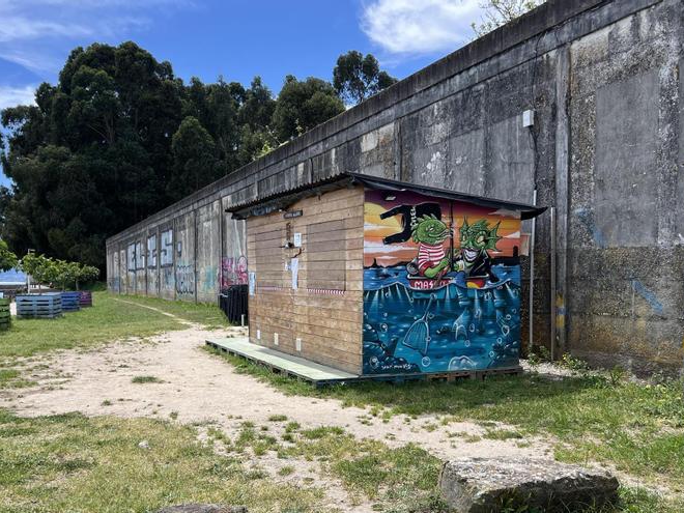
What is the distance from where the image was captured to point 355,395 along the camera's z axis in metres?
7.77

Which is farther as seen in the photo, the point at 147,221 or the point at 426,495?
the point at 147,221

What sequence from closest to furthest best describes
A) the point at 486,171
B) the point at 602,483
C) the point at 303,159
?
the point at 602,483 < the point at 486,171 < the point at 303,159

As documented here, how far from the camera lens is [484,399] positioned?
754cm

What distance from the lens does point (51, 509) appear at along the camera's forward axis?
13.4 ft

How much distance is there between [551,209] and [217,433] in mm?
6557

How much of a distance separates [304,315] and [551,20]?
6.29 metres

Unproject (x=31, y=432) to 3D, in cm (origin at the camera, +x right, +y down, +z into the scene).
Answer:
(-320, 182, 608)

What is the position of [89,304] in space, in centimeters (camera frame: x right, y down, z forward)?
(-1228, 232, 2878)

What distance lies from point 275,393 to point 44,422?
114 inches

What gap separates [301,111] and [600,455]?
38078mm

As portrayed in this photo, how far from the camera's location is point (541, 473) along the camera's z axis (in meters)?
3.99

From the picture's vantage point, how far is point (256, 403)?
7531 millimetres

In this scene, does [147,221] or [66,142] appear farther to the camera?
[66,142]

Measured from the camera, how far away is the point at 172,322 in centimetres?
1922

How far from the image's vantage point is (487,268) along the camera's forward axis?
914 cm

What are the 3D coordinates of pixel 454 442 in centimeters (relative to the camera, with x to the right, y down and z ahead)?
(107, 177, 577)

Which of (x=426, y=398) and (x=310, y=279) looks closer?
(x=426, y=398)

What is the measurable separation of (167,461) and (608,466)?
370cm

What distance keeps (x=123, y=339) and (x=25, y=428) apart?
344 inches

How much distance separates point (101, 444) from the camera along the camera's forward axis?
565 centimetres

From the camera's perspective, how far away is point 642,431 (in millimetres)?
6055

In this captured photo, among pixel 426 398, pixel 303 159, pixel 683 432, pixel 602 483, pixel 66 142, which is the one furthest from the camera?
pixel 66 142
